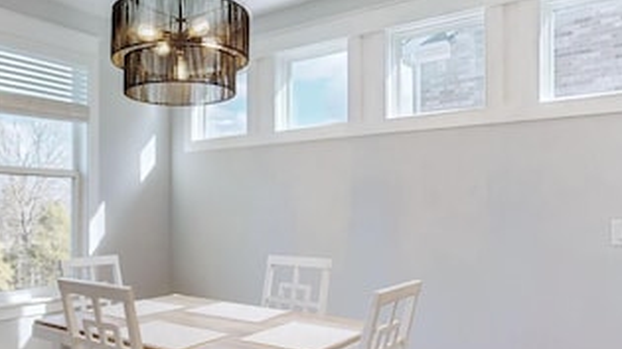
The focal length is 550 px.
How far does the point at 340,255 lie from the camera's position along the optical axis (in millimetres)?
3634

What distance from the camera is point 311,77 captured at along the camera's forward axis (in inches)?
158

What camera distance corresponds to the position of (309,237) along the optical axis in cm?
377

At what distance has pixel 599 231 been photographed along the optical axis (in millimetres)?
2867

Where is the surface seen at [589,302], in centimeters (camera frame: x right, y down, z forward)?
(141, 66, 286)

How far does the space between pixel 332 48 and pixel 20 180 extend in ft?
7.57

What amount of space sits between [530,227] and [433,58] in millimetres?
1174

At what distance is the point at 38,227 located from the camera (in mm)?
3637

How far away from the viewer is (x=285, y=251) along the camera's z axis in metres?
3.87

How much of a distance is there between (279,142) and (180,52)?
2014 millimetres

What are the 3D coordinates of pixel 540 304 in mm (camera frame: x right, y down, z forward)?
(1214, 705, 2981)

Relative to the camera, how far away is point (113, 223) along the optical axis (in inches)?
160

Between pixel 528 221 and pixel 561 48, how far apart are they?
0.93 meters

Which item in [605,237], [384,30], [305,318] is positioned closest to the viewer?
[305,318]

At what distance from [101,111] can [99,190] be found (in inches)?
23.3

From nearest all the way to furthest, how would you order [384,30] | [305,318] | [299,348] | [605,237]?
[299,348]
[305,318]
[605,237]
[384,30]

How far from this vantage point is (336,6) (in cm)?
381

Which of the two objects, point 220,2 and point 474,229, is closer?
point 220,2

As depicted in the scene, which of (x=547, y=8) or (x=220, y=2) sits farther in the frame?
(x=547, y=8)

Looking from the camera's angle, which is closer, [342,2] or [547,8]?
[547,8]

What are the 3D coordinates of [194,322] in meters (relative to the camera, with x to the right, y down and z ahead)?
(-0.51, 0.64, 2.29)

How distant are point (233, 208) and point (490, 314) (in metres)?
1.98

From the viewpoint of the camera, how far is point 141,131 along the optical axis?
4.34 metres
